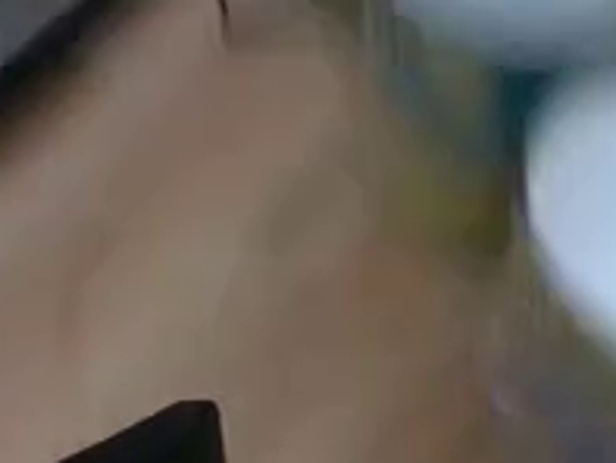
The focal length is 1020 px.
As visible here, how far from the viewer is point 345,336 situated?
41.9 cm

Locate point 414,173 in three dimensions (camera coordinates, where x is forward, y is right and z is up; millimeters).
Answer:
(267, 29, 15)

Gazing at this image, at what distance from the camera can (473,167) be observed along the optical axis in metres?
0.245

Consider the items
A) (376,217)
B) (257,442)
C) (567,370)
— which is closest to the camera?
(567,370)

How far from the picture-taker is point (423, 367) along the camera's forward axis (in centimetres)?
41.2

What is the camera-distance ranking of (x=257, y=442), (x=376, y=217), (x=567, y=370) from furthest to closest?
(x=376, y=217), (x=257, y=442), (x=567, y=370)

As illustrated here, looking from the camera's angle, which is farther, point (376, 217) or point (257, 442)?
point (376, 217)

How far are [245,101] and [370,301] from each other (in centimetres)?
11.1

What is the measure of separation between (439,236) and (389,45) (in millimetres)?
71

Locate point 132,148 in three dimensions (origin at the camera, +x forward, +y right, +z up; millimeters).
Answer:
(461, -72, 35)

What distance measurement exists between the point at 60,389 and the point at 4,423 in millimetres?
23

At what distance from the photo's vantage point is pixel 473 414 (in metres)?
0.402

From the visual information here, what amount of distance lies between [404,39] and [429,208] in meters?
0.066

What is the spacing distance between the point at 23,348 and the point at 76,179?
0.250 feet

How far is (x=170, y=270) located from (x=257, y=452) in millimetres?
85

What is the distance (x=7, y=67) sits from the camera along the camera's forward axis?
1.534 feet

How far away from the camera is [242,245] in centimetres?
43.9

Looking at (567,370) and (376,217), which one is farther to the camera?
(376,217)

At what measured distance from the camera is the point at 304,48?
48.3 centimetres

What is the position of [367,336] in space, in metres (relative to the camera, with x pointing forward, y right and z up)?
(0.419, 0.025, -0.043)

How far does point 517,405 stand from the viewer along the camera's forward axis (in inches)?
8.95

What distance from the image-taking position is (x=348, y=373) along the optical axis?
0.412m
